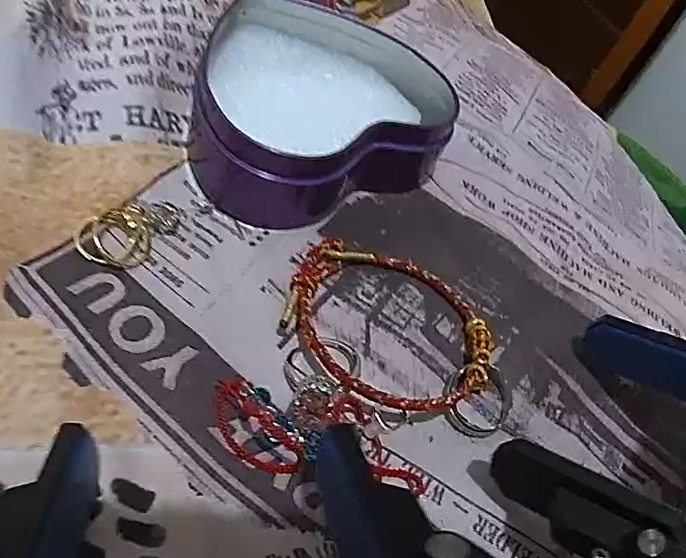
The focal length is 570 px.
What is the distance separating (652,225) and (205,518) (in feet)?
0.87

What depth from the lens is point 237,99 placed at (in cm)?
18.7

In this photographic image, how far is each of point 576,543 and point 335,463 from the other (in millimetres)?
63

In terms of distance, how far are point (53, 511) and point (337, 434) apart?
2.28 inches

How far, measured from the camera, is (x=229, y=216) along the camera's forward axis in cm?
18.7

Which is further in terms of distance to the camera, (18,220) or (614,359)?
(614,359)

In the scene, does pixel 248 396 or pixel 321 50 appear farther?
pixel 321 50

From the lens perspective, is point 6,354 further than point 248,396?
No

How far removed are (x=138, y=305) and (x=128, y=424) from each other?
4.0 cm

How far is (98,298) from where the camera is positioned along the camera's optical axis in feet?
0.49

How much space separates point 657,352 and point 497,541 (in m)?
0.08

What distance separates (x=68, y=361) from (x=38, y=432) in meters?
0.03

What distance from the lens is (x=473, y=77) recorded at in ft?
0.92

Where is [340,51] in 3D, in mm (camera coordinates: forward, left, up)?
(224, -2, 95)

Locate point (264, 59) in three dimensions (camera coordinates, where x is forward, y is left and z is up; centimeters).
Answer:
(20.7, 2.7, 8.6)

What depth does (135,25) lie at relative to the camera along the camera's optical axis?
20.7 centimetres

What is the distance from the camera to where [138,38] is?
20.4 cm

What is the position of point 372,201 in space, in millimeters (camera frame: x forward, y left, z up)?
(210, -12, 29)

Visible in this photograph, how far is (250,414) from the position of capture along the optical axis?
14.4cm

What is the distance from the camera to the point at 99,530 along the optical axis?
0.321 feet

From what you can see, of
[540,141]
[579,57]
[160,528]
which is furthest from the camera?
[579,57]

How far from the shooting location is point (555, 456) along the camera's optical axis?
127 millimetres

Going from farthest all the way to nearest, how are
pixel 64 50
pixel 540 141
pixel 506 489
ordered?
pixel 540 141 → pixel 64 50 → pixel 506 489
